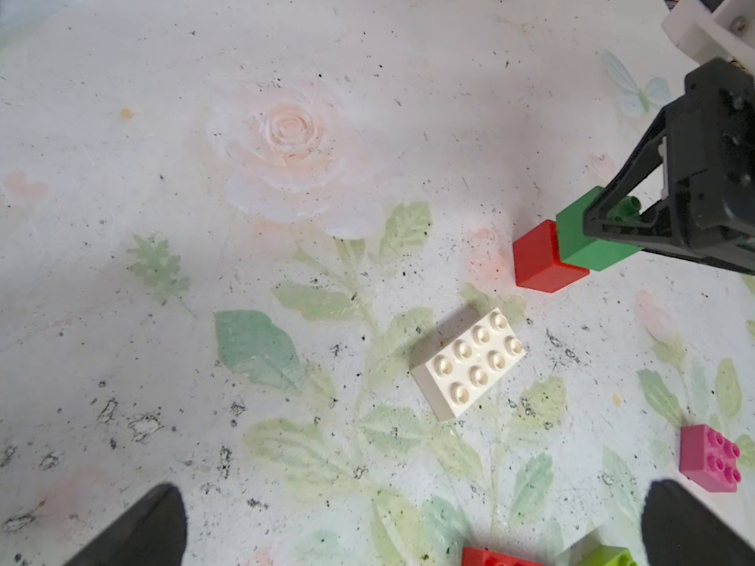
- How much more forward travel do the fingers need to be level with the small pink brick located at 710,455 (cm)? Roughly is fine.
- 17 cm.
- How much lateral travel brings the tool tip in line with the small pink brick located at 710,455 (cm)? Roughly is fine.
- Right: 20 cm.
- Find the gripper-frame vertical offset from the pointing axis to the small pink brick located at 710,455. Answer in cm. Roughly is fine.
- Down: 18 cm.
